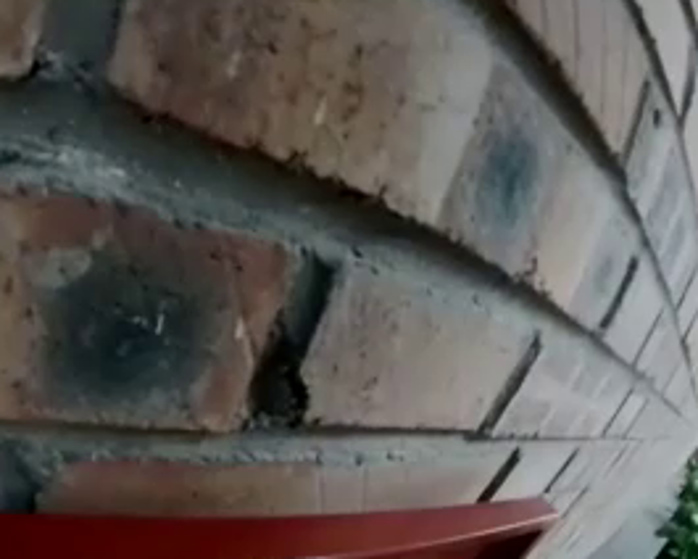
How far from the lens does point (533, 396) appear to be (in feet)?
0.65

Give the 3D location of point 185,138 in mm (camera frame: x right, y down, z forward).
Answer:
(-27, -26, 68)

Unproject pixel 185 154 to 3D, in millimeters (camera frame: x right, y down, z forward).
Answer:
(-27, -24, 68)

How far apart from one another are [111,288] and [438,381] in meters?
0.11

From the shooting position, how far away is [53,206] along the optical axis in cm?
5.6

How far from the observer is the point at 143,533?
0.09 metres

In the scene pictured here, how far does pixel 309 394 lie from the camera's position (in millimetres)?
106

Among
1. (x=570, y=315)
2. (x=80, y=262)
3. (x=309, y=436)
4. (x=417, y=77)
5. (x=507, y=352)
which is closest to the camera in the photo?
(x=80, y=262)

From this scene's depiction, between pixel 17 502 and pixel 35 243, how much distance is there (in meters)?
0.07

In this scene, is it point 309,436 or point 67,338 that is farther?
point 309,436

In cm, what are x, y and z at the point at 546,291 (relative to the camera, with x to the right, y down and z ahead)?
(7.7, 0.2, 16.1)

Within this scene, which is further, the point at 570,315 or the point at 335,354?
the point at 570,315

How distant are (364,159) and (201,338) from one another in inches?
2.07

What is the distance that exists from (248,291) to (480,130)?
0.07 meters

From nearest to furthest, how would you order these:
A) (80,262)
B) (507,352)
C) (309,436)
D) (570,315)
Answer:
(80,262) → (309,436) → (507,352) → (570,315)

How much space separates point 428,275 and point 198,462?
82mm

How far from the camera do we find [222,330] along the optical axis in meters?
0.08

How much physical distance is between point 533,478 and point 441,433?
6.64 inches

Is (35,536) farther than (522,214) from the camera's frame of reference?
No

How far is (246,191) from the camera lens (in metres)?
0.08

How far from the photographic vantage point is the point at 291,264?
0.09 meters

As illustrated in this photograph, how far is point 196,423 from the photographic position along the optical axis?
87 mm

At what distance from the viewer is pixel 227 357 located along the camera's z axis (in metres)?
0.09
